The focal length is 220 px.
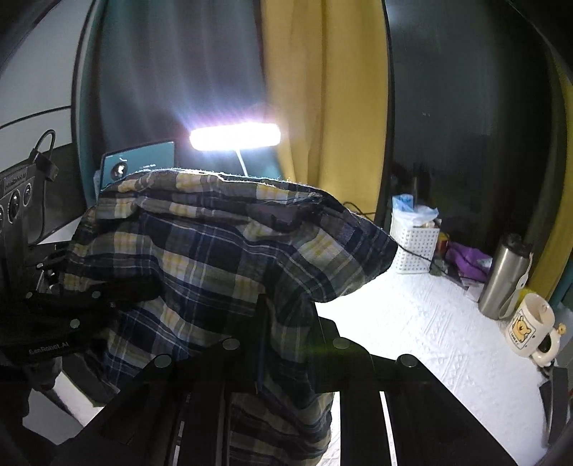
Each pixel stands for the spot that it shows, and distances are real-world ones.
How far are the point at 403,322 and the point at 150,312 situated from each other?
37.2cm

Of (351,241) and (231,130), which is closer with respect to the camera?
(351,241)

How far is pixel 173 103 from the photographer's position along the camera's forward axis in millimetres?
441

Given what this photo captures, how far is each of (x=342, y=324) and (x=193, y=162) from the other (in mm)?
518

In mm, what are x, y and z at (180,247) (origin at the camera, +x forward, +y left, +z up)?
(125, 64, -1)

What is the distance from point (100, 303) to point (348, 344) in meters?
0.148

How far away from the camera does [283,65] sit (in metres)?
0.313

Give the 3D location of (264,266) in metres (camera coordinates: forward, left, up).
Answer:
(0.116, 0.011, -0.011)

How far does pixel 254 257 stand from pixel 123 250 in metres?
0.092

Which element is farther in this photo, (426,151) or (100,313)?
(426,151)

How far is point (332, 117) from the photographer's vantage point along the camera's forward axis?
1.313 ft

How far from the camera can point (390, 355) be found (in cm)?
28.0

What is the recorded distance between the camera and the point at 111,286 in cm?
11.2

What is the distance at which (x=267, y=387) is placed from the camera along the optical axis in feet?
0.308

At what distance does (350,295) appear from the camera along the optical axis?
0.410 meters

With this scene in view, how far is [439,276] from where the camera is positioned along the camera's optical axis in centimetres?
41.7

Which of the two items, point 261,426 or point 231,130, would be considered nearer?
point 261,426

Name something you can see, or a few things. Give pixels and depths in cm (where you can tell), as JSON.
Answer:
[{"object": "white basket", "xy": [415, 247], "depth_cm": 41.4}, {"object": "bright desk lamp", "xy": [235, 136], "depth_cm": 34.5}, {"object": "steel tumbler", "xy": [503, 276]}, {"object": "white textured table cover", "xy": [429, 340], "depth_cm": 28.5}, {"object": "yellow bear", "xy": [521, 328]}]
